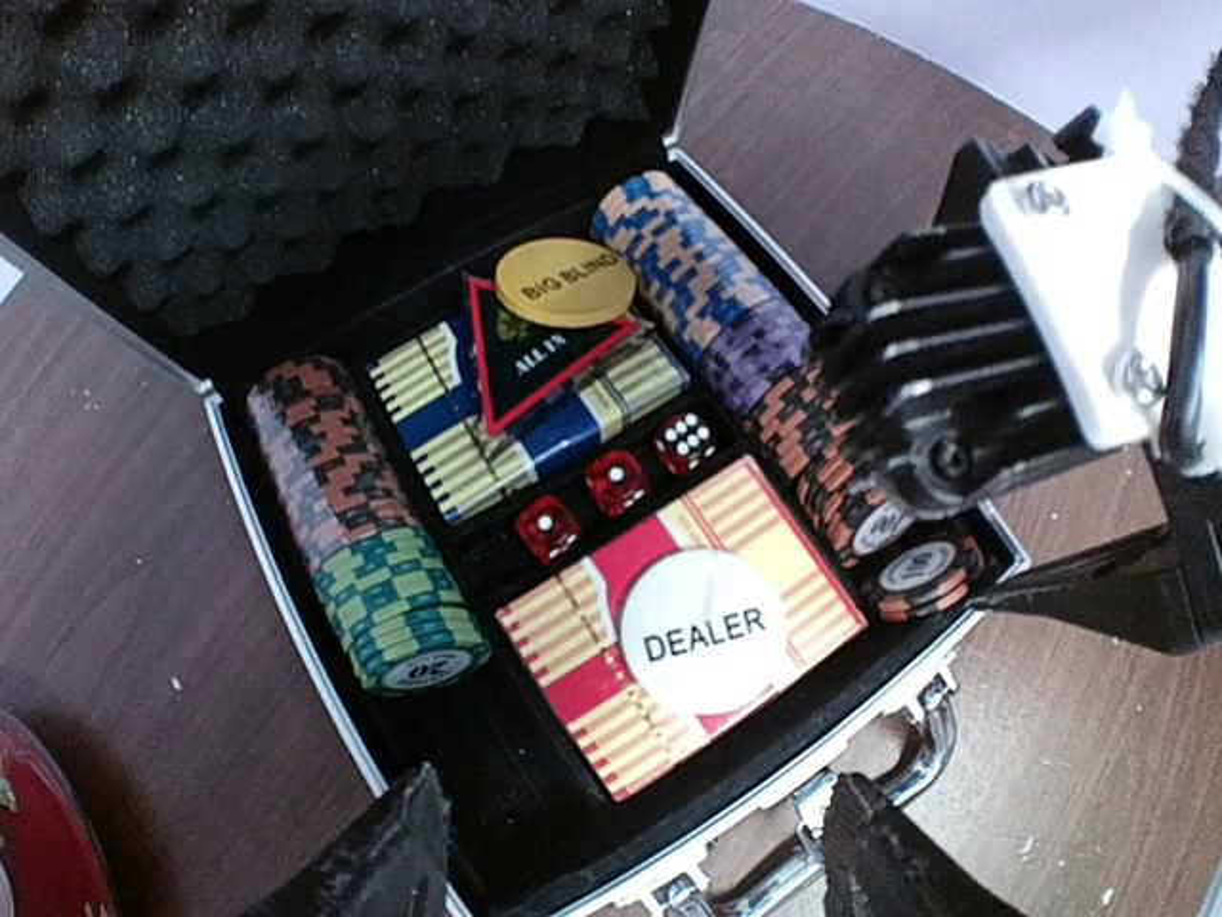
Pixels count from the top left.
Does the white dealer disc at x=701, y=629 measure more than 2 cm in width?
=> yep
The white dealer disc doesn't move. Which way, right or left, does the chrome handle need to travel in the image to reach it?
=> left
